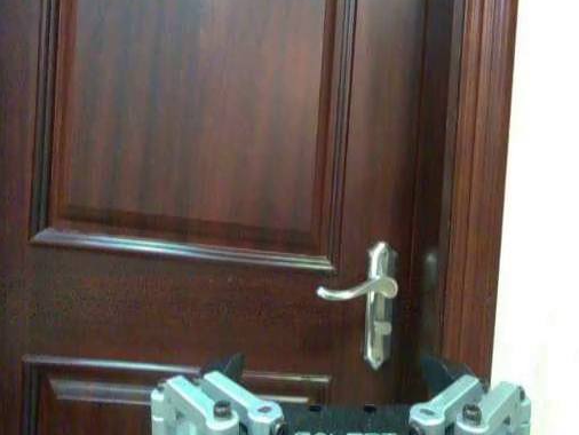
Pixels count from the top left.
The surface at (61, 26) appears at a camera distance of 562 mm.
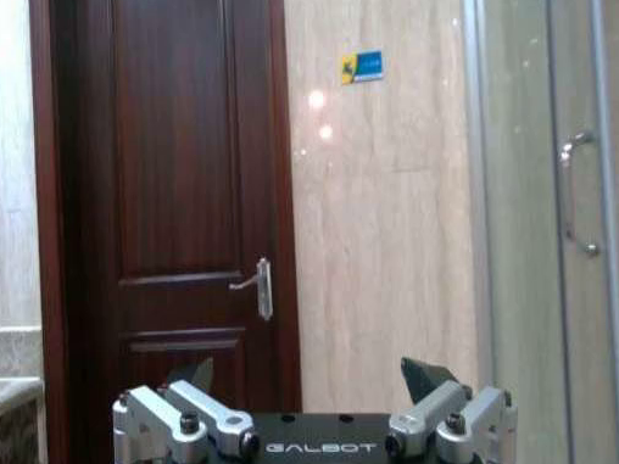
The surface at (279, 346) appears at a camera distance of 1157 mm.
